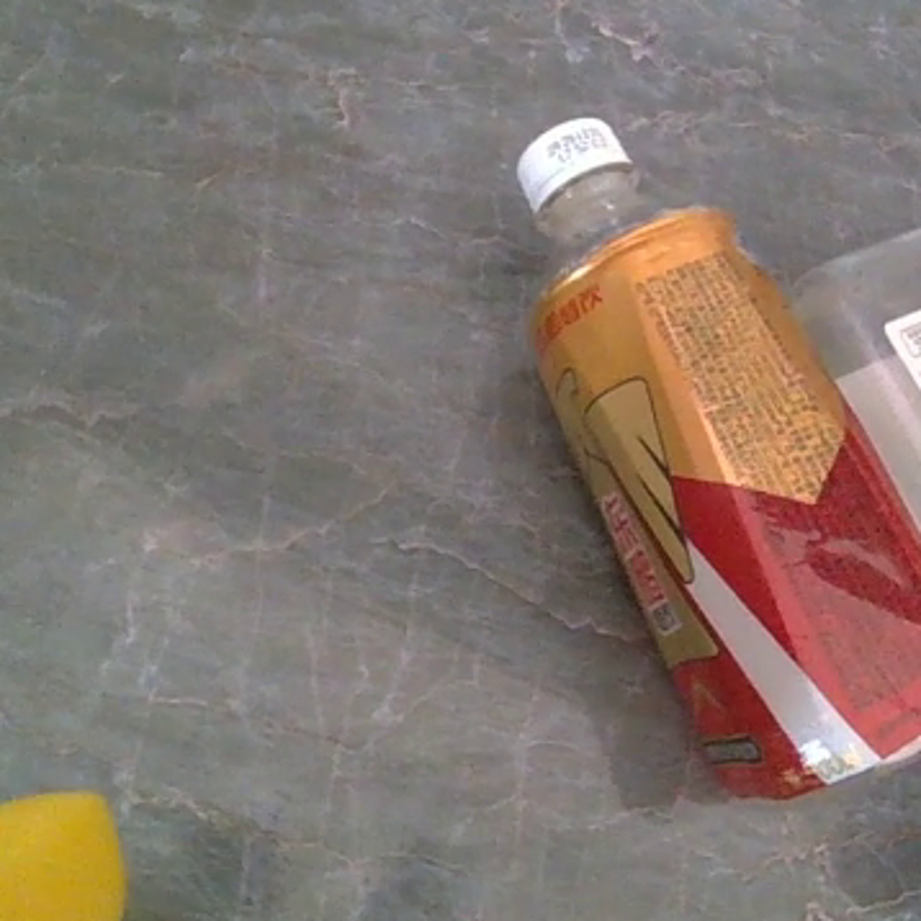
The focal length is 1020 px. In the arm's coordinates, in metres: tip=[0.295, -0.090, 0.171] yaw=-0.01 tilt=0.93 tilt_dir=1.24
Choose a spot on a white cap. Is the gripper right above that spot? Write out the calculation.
White cap: pixel (574, 147)
Where the gripper would land: (353, 862)
Gap right in the picture ≈ 0.035 m
Gap up in the picture ≈ 0.176 m
Picture right, in the arm's axes = (cos(yaw), sin(yaw)) = (cos(-0.01), sin(-0.01)) = (1.000, -0.010)
Picture up, in the arm's axes = (-sin(yaw), cos(yaw)) = (0.010, 1.000)
Move = gap right × picture right + gap up × picture up = 0.035 × (1.000, -0.010) + 0.176 × (0.010, 1.000) = (0.037, 0.176) m
New position = tip + move = (0.295, -0.090) + (0.037, 0.176) = (0.332, 0.086) m
Length of the move = √(0.037² + 0.176²) = 0.180 m
Lined up (within 0.02 m)? 0.180 ≥ 0.02, so no
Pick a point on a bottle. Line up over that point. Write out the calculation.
Bottle: pixel (827, 662)
Where the gripper would land: (353, 862)
Gap right in the picture ≈ 0.090 m
Gap up in the picture ≈ 0.040 m
Picture right, in the arm's axes = (cos(yaw), sin(yaw)) = (cos(-0.01), sin(-0.01)) = (1.000, -0.010)
Picture up, in the arm's axes = (-sin(yaw), cos(yaw)) = (0.010, 1.000)
Move = gap right × picture right + gap up × picture up = 0.090 × (1.000, -0.010) + 0.040 × (0.010, 1.000) = (0.090, 0.039) m
New position = tip + move = (0.295, -0.090) + (0.090, 0.039) = (0.385, -0.051) m
Length of the move = √(0.090² + 0.039²) = 0.098 m
Lined up before the move (within 0.02 m)? 0.098 ≥ 0.02, so no
